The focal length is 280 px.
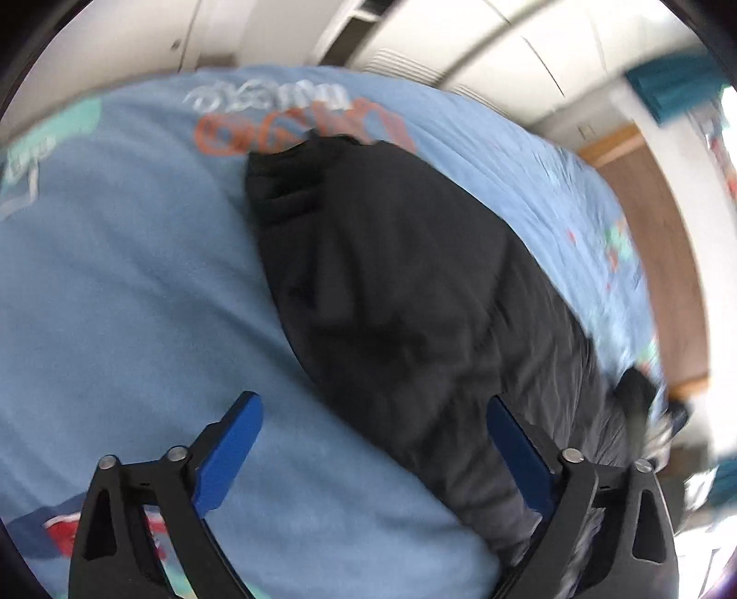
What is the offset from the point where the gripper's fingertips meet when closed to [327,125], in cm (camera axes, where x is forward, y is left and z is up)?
(3.1, 3.2, 16.4)

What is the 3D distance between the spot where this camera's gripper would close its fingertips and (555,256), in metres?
0.321

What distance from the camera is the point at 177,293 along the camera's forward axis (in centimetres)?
9.4

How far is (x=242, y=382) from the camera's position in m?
0.100

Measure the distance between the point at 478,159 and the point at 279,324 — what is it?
27.6 centimetres

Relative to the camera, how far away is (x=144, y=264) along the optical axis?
88mm

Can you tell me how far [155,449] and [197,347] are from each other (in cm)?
4.5

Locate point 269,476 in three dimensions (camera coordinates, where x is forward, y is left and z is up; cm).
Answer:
(9.3, 4.2, -6.5)

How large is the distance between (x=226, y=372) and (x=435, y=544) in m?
0.142

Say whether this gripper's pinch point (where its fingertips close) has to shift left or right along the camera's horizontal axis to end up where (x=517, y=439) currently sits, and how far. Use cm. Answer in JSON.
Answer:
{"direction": "right", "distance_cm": 4.4}

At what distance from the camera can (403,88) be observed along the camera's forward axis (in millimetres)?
237

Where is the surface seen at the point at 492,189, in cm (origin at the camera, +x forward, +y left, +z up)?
(25.5, -12.3, 12.9)

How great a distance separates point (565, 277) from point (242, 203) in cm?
38.0

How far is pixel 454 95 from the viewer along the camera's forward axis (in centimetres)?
31.3

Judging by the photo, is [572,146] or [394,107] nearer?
[394,107]

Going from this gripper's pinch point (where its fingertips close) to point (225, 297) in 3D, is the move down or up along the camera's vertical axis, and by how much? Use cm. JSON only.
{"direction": "up", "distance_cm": 4.1}

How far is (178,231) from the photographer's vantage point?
9.9cm

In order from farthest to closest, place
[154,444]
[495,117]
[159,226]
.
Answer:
1. [495,117]
2. [159,226]
3. [154,444]

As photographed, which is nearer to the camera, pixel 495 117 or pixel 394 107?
pixel 394 107

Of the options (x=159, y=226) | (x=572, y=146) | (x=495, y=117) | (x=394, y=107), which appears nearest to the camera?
(x=159, y=226)

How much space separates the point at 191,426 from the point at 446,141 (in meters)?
0.297

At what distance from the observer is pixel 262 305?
4.41 inches

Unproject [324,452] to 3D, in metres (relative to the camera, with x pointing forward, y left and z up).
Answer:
(0.107, 0.021, -0.059)

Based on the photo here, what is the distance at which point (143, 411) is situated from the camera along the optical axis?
7.5cm

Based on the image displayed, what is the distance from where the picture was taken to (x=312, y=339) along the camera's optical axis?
0.364 feet

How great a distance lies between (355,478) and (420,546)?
0.062 m

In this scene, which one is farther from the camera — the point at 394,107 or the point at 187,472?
the point at 394,107
